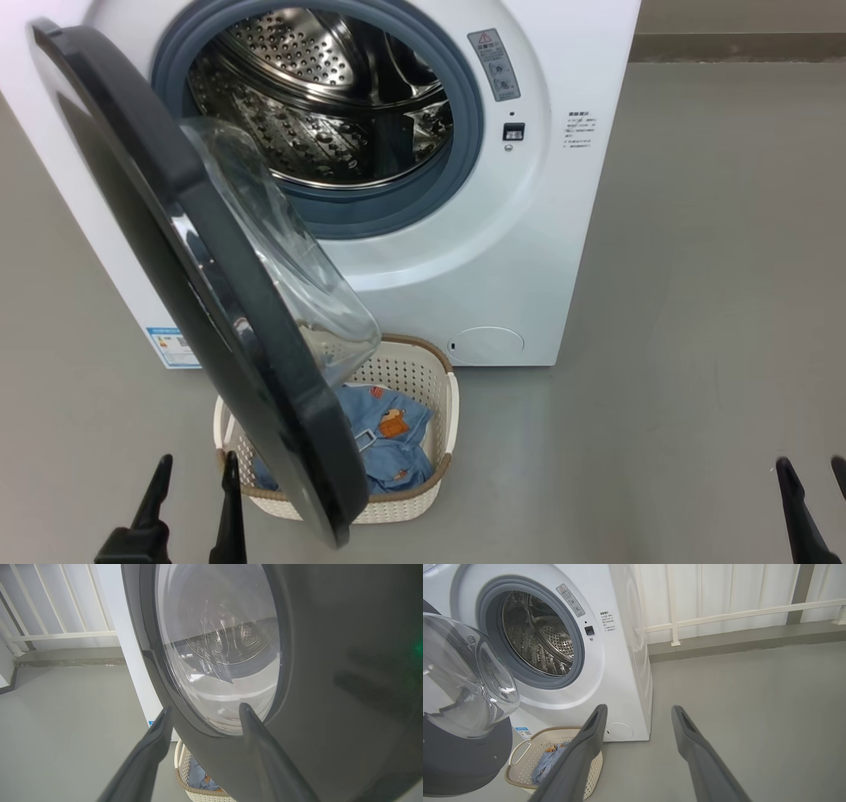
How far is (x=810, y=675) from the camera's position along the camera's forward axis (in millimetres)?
747

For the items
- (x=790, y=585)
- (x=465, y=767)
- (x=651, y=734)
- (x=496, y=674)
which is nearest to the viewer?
(x=465, y=767)

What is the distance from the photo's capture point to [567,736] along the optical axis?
24.68 inches

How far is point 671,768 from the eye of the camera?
52.5cm

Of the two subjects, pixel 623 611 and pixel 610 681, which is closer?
pixel 623 611

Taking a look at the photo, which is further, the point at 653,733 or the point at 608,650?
the point at 653,733

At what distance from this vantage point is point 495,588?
1.287ft

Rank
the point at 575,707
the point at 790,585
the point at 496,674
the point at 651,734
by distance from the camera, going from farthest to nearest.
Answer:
the point at 790,585 → the point at 651,734 → the point at 575,707 → the point at 496,674

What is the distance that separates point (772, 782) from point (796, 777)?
68 mm

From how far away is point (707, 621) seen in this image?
111.6cm

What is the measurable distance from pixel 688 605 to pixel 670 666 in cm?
43.7

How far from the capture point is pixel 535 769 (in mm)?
576

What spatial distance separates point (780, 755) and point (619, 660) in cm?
56.5

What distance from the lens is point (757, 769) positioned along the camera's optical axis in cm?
46.1

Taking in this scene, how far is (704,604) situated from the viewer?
1088 mm

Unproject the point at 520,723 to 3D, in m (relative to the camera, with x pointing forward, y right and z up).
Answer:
(0.658, -0.461, -0.167)

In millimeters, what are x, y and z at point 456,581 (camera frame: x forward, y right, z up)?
(384, -450, 255)

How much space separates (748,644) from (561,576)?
1167mm

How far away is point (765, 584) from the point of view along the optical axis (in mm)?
932

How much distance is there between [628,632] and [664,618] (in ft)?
2.720

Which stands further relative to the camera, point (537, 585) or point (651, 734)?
point (651, 734)

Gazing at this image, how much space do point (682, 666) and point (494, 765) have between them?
1022 mm

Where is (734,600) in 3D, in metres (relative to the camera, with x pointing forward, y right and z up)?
(1.031, 0.648, 0.526)
